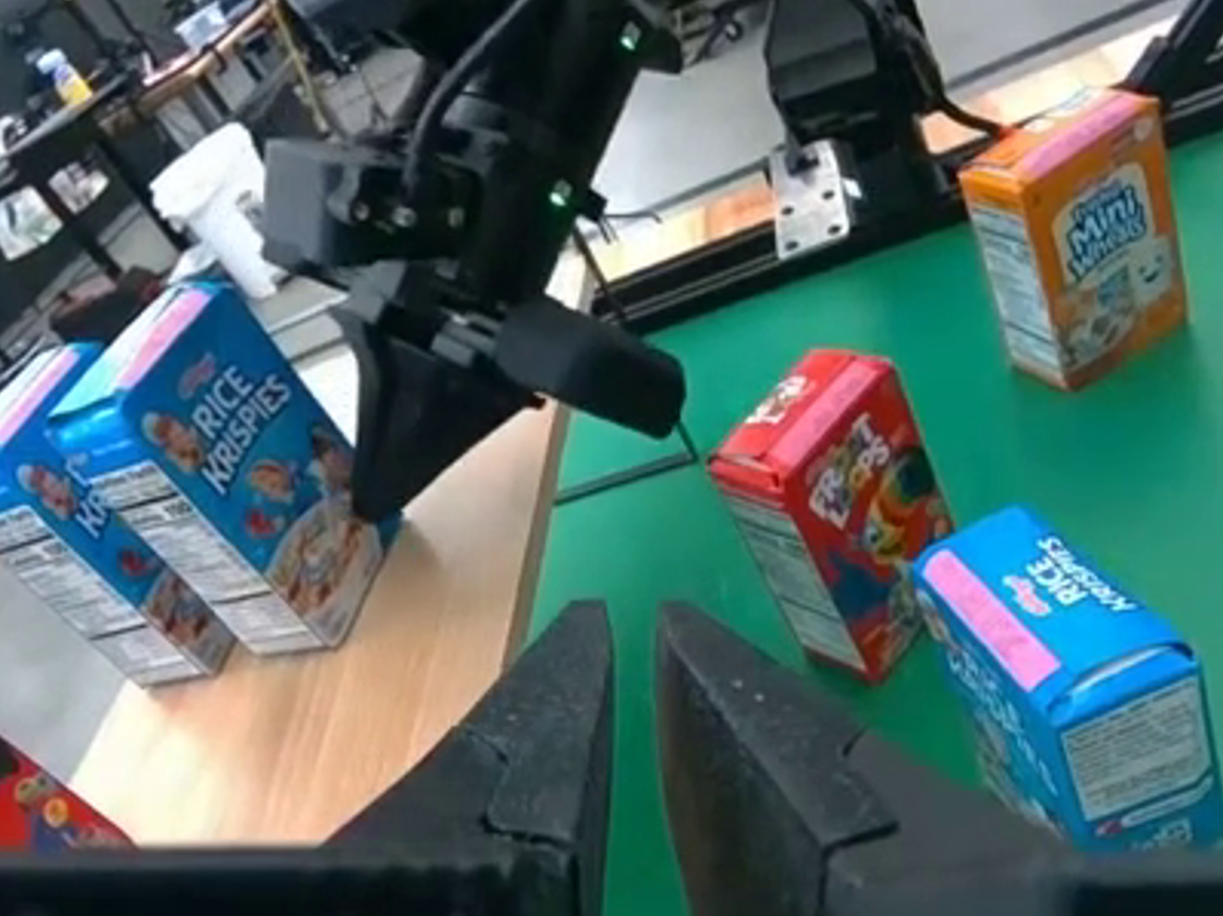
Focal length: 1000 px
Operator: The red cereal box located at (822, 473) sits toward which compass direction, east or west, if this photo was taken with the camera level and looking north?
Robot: east
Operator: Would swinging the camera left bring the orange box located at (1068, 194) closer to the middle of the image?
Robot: no
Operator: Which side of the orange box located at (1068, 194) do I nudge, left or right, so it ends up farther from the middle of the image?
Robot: left
